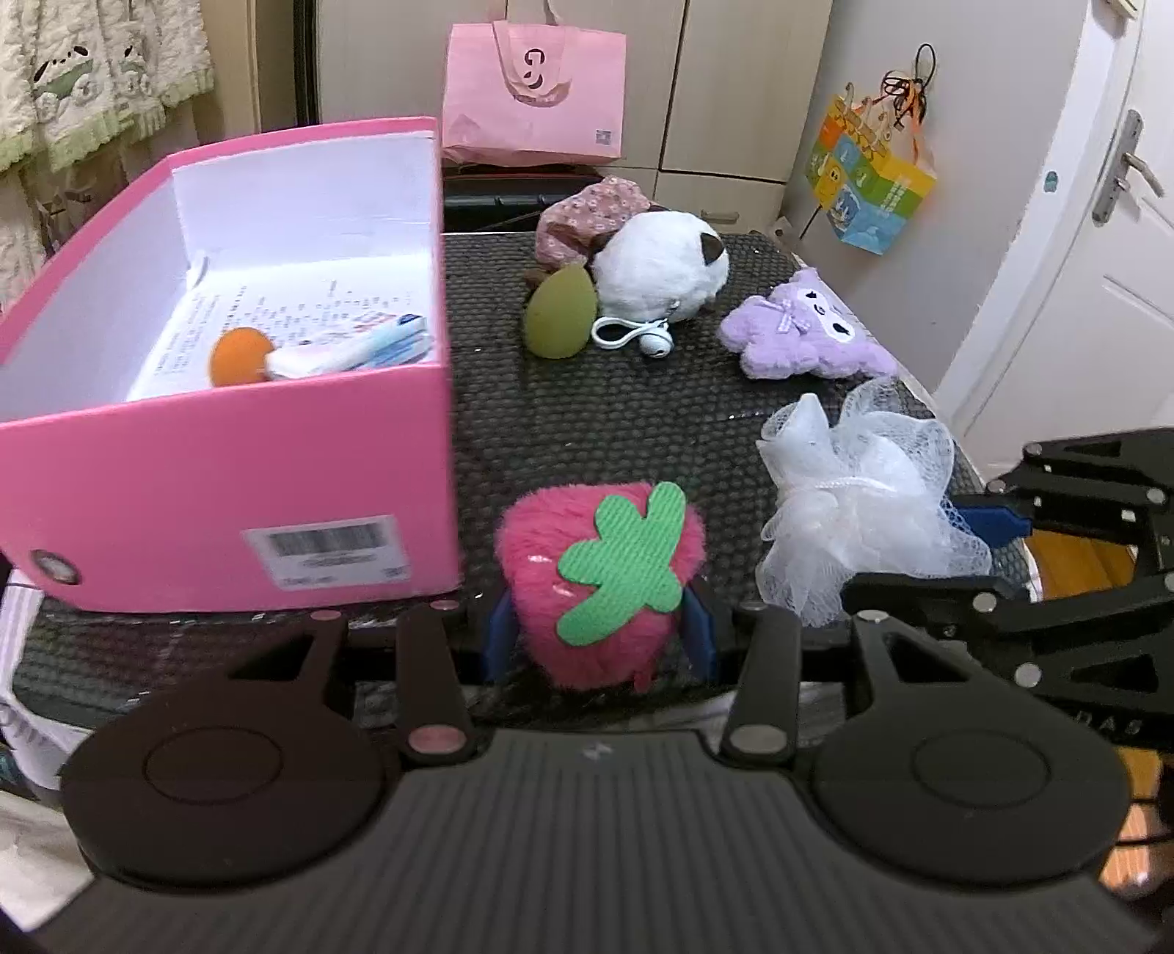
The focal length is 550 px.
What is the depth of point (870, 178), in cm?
74.4
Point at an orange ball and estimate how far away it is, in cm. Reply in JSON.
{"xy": [238, 356], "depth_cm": 23.0}
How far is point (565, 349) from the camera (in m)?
0.308
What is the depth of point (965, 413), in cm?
83.7
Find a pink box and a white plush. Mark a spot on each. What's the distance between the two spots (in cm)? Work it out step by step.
Pink box: at (312, 492), depth ~ 13.9 cm
White plush: at (650, 266), depth ~ 30.5 cm
Gap in the image plane ~ 16.4 cm
Depth gap = 30.5 - 13.9 = 16.6 cm
Distance = sqrt(gap in the image plane**2 + depth gap**2) = sqrt(16.4**2 + 16.6**2) = 23.3 cm
